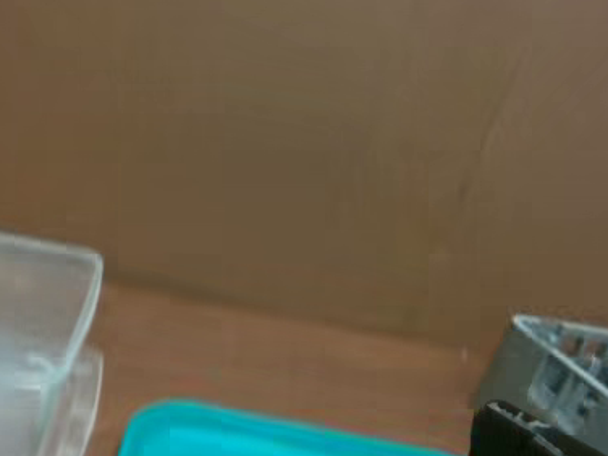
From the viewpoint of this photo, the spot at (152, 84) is 54.7 centimetres away.
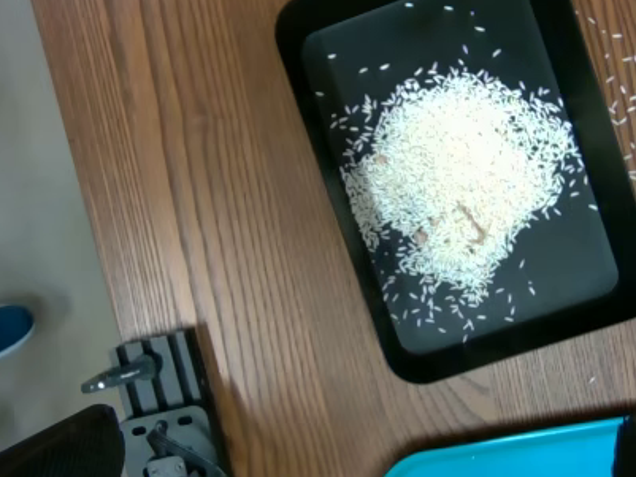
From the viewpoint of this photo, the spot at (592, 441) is 35.1 centimetres away.
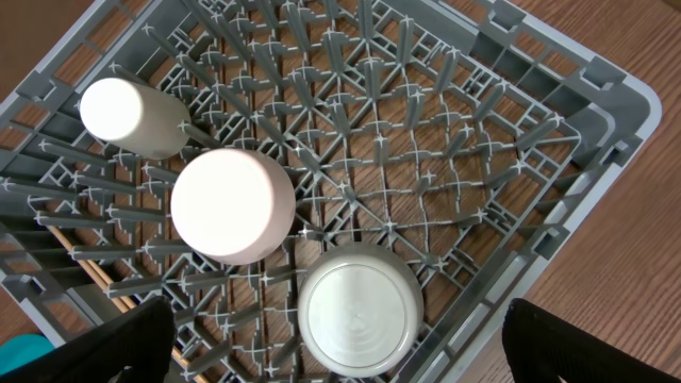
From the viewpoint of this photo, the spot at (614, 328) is 33.8 centimetres away.
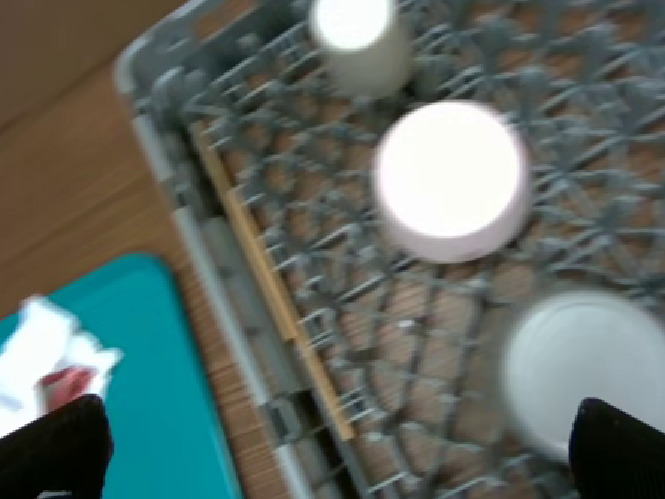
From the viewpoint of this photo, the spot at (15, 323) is 51.0 centimetres away.
